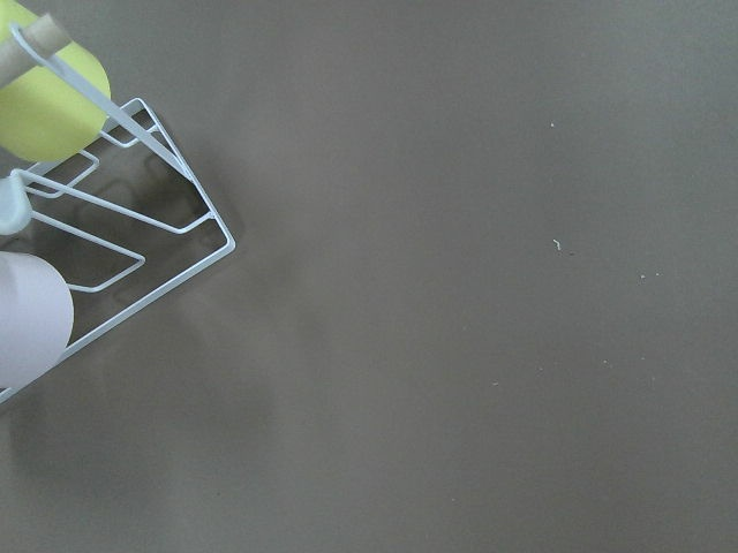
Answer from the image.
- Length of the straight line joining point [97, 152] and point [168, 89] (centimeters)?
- roughly 7.1 cm
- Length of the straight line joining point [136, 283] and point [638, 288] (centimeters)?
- roughly 35.3 cm
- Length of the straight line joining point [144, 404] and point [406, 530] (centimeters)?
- roughly 20.0 cm
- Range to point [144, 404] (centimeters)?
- roughly 37.6 cm
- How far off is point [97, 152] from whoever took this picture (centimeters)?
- roughly 39.9 cm
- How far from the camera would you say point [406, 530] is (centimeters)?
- roughly 35.6 cm
